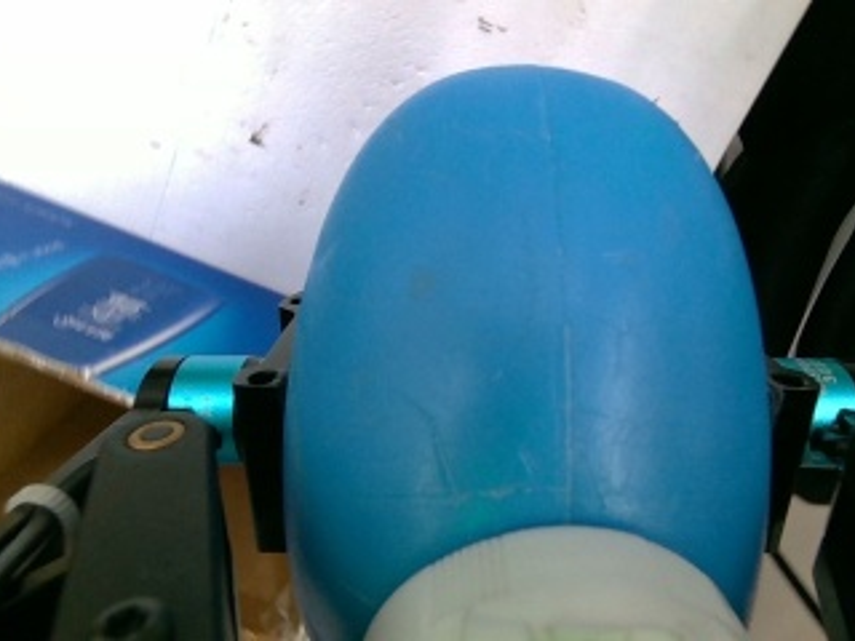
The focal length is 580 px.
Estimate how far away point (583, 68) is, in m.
0.33
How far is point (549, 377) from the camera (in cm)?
6.3
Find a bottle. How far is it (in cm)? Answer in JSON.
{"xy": [522, 335], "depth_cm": 6.5}
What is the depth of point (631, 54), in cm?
33.2
